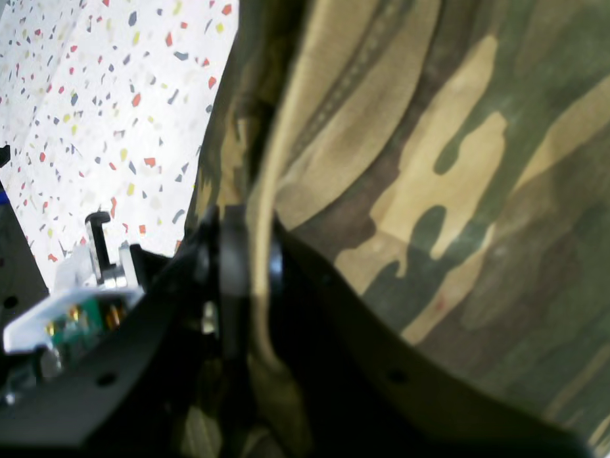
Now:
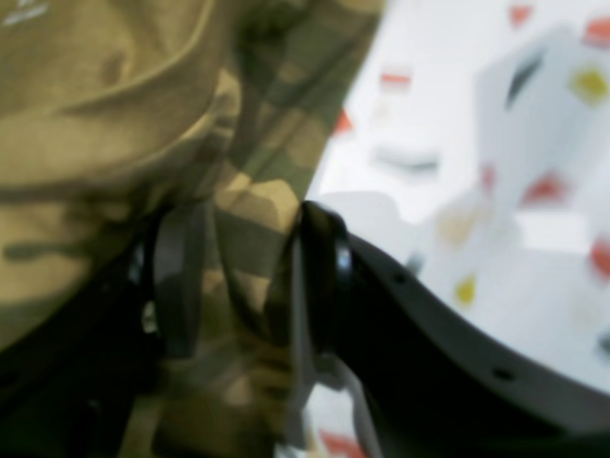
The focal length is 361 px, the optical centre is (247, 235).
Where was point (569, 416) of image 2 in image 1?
on the gripper
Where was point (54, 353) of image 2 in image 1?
on the gripper
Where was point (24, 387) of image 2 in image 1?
on the gripper
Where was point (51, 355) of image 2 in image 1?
on the gripper
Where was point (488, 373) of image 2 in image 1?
on the gripper
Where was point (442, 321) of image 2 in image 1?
on the gripper
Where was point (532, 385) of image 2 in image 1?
on the gripper
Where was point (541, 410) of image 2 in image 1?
on the gripper
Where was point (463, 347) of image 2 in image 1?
on the gripper
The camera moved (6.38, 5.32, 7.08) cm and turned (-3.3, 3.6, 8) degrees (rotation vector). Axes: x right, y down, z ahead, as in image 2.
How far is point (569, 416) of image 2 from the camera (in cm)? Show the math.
In image 1: it moves with the camera, so can't triangulate
Depth ≈ 4.5 cm
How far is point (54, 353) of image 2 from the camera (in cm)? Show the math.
In image 1: it moves with the camera, so can't triangulate
Depth ≈ 6.1 cm
